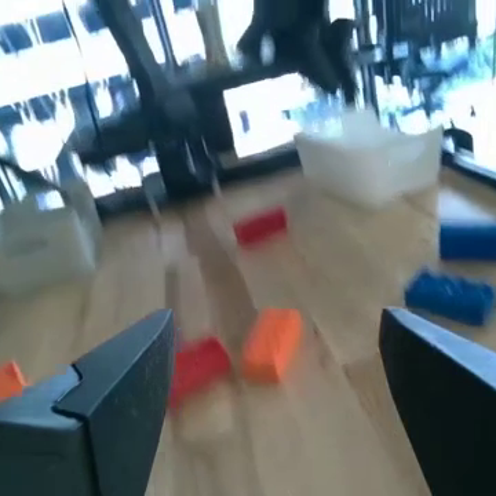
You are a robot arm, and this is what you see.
1. Cropping steadily from the left border, which object starts losing pixels first: the orange block at (276, 332) or the blue block at (453, 296)?
A) the orange block B) the blue block
A)
2. Measuring how far the blue block at (453, 296) is from the orange block at (276, 332), with the tape's end hooked on the blue block at (453, 296), which way does the tape run across the photo: left or right?
A) right B) left
B)
